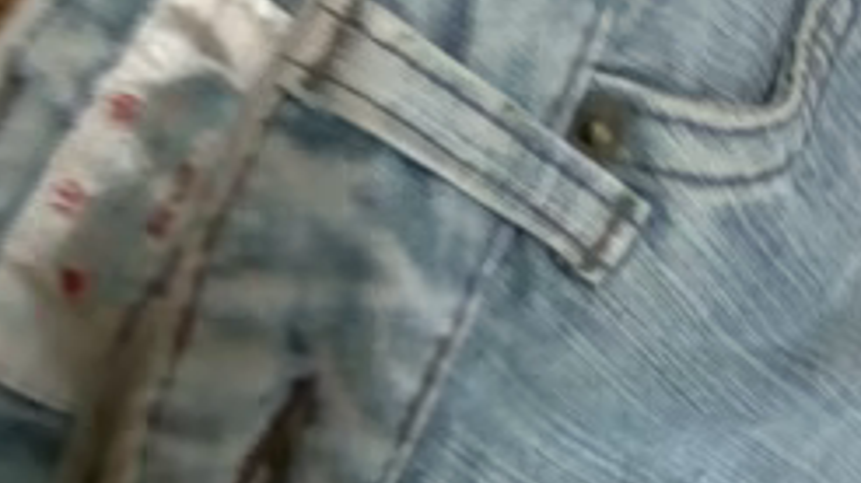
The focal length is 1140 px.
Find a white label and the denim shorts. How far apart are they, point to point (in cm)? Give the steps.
White label: pixel (68, 278), depth ≈ 13.0 cm
Denim shorts: pixel (628, 211), depth ≈ 16.0 cm
Difference across the image ≈ 7.4 cm
Depth difference = 16.0 − 13.0 = 3.0 cm
Straight-line distance = √(difference across the image² + depth difference²) = √(7.4² + 3.0²) = 8.0 cm
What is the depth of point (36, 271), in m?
0.13
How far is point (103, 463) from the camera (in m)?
0.14
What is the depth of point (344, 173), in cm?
13.7
